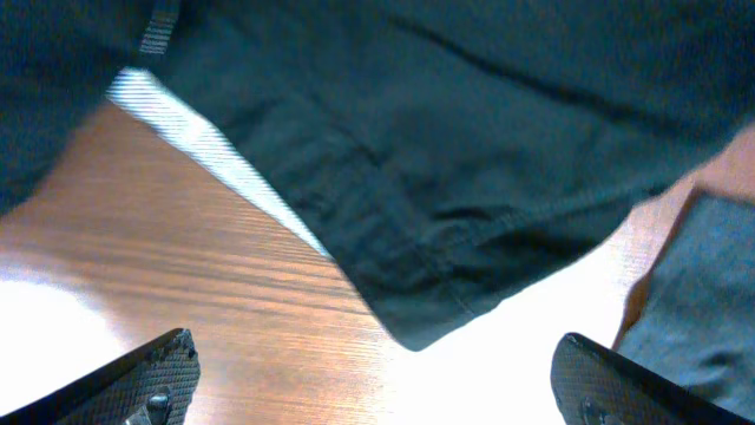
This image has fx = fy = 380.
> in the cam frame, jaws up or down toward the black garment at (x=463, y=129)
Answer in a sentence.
It has to go up to point at the black garment at (x=463, y=129).
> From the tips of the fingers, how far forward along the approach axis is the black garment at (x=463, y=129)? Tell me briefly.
The black garment at (x=463, y=129) is 0.120 m ahead.
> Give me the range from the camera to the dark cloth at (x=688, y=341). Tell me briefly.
The dark cloth at (x=688, y=341) sits about 0.215 m away.
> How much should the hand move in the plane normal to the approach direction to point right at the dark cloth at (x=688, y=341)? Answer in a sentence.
It's 0.178 m to the right and 0.086 m down in the gripper's frame.
